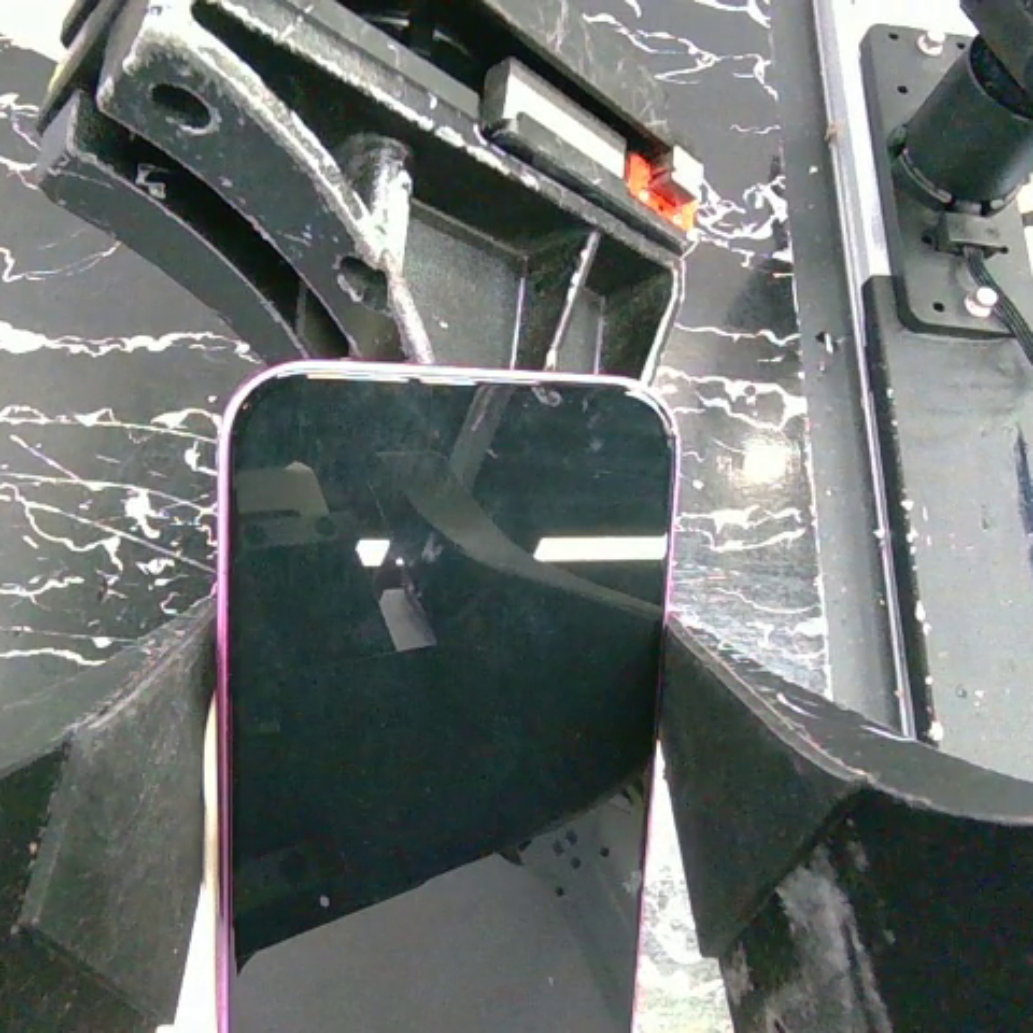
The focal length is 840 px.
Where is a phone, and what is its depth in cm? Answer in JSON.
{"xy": [446, 536], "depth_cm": 12.4}
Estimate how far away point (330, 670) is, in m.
0.121
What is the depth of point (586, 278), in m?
0.160
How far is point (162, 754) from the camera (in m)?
0.106
